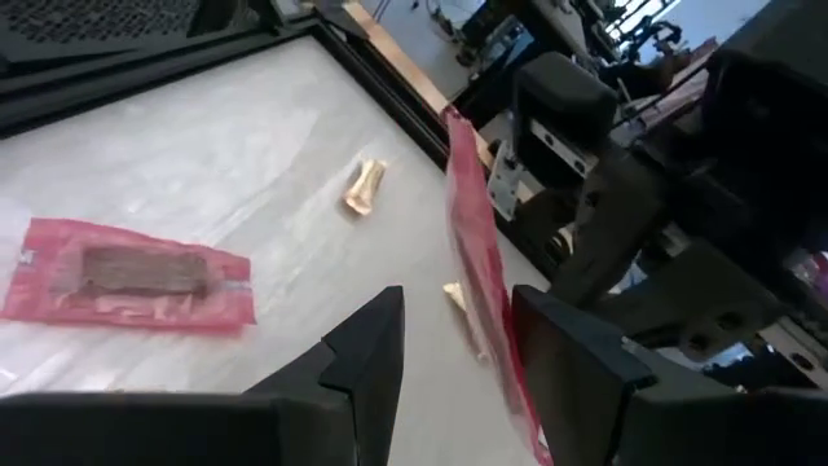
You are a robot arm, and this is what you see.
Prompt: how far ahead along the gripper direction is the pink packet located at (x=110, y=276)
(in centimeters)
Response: Roughly 10.0 cm.

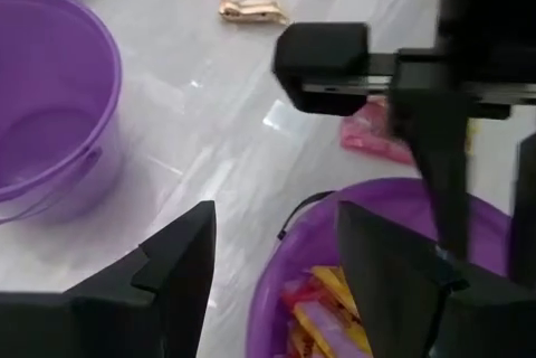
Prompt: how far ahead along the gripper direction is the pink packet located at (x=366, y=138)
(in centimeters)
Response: Roughly 23.7 cm.

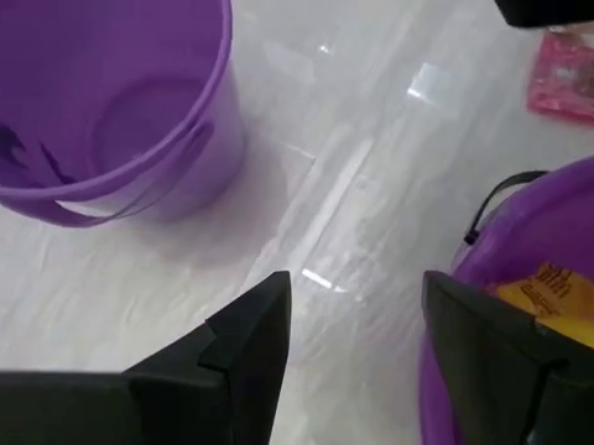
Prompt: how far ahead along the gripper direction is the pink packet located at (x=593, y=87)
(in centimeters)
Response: Roughly 19.8 cm.

